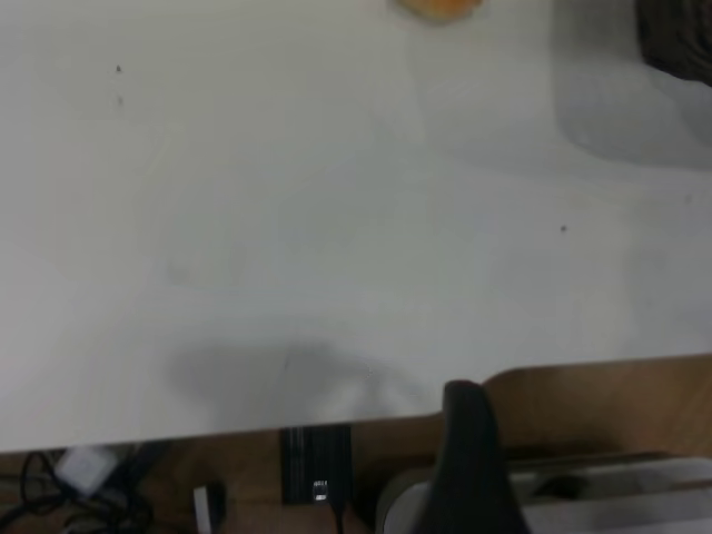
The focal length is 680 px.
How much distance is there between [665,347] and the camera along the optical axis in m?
0.442

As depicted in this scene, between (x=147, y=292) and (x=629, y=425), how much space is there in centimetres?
122.2

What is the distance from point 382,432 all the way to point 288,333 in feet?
3.077

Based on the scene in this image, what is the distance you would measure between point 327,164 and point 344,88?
5.1 centimetres

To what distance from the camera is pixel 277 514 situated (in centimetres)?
128.2

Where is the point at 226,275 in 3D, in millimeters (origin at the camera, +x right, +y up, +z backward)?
(-85, 0, -424)

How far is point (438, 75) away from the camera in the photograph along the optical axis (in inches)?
17.59

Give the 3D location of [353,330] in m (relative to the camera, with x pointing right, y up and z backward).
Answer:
(-0.007, -0.035, -0.427)

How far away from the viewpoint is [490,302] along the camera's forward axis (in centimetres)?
43.6

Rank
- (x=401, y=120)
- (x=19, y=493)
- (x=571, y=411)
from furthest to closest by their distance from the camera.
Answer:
1. (x=571, y=411)
2. (x=19, y=493)
3. (x=401, y=120)

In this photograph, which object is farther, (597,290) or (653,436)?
(653,436)

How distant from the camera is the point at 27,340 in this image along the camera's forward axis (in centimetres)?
41.1

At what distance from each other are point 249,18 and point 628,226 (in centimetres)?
27.9

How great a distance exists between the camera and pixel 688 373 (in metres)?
1.416

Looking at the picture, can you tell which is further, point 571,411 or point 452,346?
point 571,411

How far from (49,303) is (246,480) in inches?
37.06

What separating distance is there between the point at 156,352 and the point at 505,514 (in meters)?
0.360

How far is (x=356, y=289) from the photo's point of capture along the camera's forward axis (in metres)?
0.429

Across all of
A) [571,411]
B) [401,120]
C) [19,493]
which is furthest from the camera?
[571,411]

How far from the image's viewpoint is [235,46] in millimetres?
437

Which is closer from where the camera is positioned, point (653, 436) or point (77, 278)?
point (77, 278)

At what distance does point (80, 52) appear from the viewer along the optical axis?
0.429 metres

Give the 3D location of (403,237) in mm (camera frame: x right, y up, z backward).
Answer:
(25, 24, -435)
